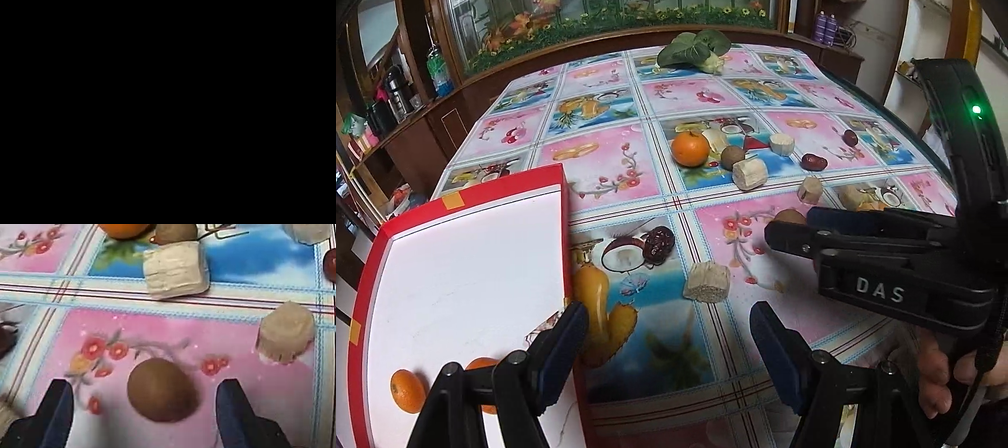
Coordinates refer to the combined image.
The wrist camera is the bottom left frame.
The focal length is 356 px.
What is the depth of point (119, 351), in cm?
16.0
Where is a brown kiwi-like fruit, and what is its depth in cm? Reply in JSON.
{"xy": [160, 389], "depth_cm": 12.7}
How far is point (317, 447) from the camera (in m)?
0.11
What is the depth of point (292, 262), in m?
0.17
